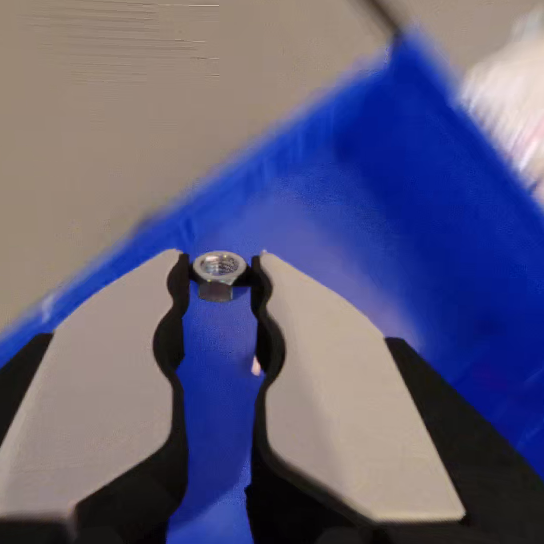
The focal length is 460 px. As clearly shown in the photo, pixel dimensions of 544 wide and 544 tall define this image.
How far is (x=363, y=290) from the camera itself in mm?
322

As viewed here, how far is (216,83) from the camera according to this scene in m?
0.315

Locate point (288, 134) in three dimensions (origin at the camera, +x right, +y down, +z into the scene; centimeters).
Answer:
(0.6, -6.2, 21.3)

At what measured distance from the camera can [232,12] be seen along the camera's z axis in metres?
0.325

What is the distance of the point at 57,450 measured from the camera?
0.214 feet

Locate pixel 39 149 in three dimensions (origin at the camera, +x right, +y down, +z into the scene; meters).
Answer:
(-0.146, -0.076, 0.276)

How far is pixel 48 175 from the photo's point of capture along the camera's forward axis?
0.904 feet

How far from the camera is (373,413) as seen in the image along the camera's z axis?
0.257ft

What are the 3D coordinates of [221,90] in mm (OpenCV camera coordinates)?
(-36, -122, 315)

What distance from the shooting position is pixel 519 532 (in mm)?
63

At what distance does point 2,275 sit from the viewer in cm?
26.1

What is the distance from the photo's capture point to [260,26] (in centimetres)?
32.9
